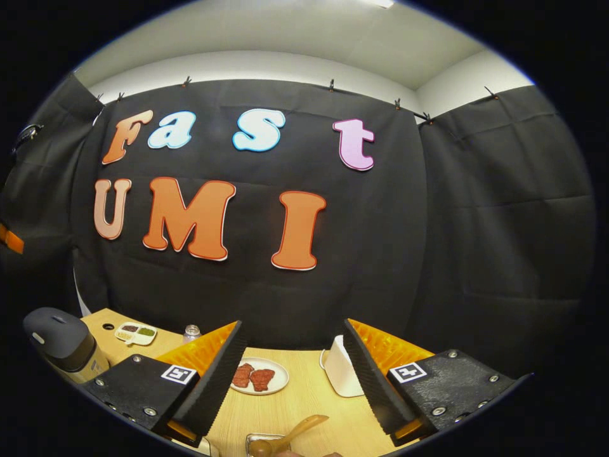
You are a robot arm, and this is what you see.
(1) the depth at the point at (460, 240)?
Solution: 0.662 meters
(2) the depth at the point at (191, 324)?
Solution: 0.621 meters
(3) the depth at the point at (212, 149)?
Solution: 0.660 meters
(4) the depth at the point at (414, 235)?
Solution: 0.804 meters
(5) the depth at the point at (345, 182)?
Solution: 0.749 meters
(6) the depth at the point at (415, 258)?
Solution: 0.798 meters
